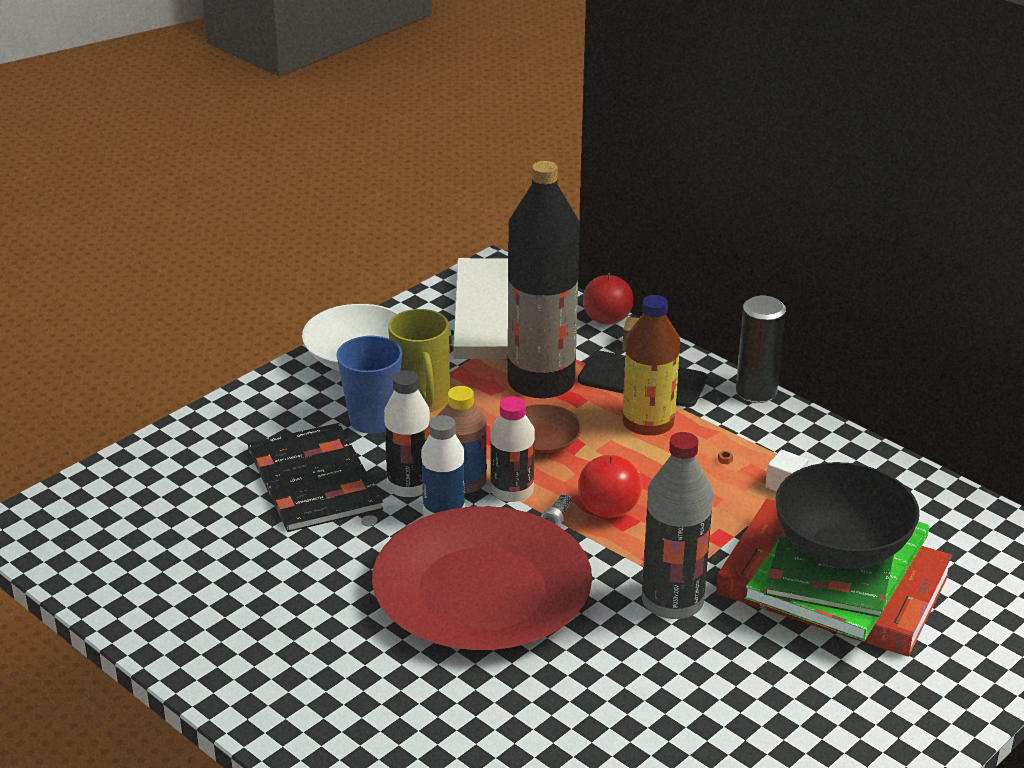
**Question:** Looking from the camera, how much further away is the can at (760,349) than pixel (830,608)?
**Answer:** Depth difference is 34 centimeters.

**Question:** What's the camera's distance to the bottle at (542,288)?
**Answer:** It's roughly 230 centimeters from the lens.

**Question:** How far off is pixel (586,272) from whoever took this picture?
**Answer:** Its depth is about 290 centimeters.

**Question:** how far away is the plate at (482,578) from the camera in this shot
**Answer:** 210 centimeters from the camera.

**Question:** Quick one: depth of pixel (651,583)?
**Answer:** It's about 204 centimeters away.

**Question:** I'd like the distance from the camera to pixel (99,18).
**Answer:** Looks like 506 centimeters.

